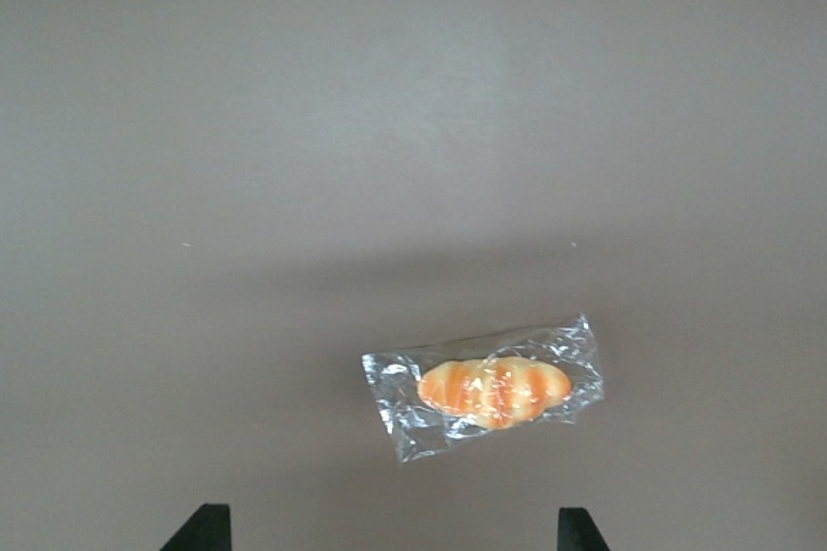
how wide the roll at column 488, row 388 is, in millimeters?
60 millimeters
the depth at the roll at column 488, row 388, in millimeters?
469 millimeters
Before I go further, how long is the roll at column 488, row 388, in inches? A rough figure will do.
5 inches
